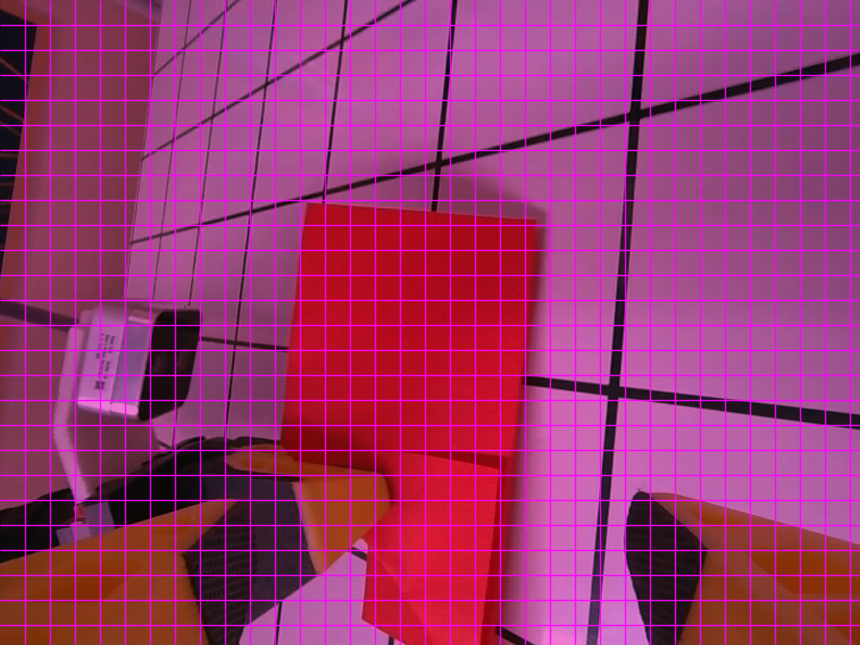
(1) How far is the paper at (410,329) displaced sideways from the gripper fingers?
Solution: 1.0 centimeters to the left
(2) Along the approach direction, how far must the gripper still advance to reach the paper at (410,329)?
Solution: 12.3 centimeters
